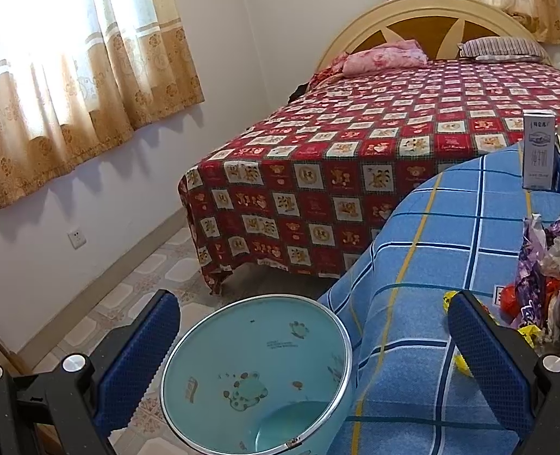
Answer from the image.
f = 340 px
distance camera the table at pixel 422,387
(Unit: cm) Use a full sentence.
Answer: In this image, the depth of the table at pixel 422,387 is roughly 25.1 cm.
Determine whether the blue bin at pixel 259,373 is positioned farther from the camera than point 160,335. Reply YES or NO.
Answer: YES
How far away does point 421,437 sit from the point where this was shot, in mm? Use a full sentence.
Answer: The distance between the lens and point 421,437 is 237 mm.
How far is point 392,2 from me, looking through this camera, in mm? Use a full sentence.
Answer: In camera coordinates, point 392,2 has a depth of 2060 mm.
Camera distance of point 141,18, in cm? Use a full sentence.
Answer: Along the camera's viewing axis, point 141,18 is 165.2 cm out.
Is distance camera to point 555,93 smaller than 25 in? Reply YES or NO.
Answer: NO
